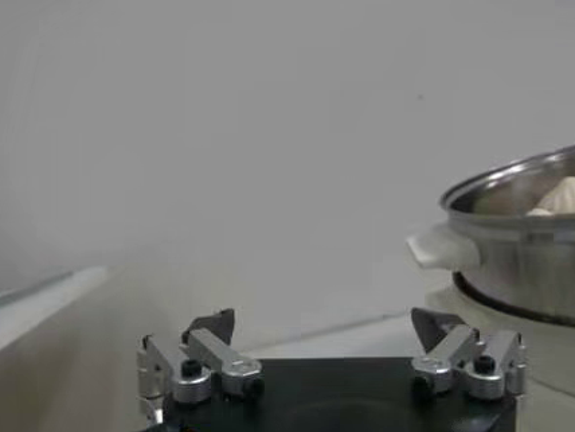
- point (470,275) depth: 36.0 centimetres
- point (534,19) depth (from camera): 61.3 centimetres
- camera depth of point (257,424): 13.8 centimetres
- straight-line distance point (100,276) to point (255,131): 31.3 centimetres
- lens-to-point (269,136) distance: 67.6 centimetres
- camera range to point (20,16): 67.5 centimetres
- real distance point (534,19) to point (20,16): 76.1 centimetres
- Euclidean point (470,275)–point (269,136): 40.1 centimetres
